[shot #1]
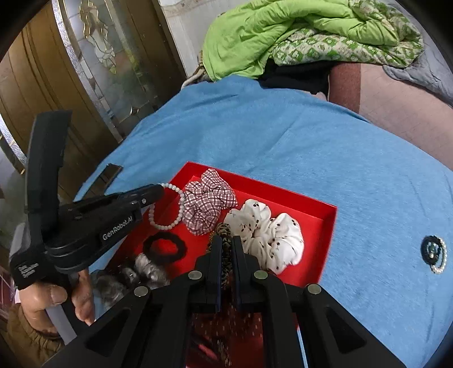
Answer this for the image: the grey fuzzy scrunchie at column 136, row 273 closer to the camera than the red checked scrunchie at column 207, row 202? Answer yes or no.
yes
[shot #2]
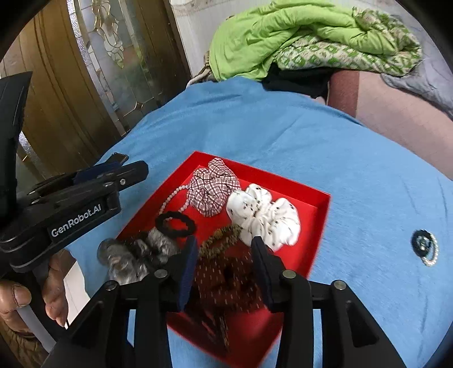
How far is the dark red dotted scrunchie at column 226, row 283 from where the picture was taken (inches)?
5.7
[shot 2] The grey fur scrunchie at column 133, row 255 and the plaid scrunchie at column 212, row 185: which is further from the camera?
plaid scrunchie
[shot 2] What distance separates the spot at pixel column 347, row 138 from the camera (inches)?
12.6
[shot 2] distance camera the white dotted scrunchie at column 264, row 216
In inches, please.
8.0
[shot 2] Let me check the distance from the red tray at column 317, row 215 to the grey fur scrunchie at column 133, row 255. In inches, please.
9.6
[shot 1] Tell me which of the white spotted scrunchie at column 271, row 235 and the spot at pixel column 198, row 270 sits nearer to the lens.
spot at pixel column 198, row 270
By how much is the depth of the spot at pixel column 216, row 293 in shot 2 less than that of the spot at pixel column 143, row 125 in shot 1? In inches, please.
14.3
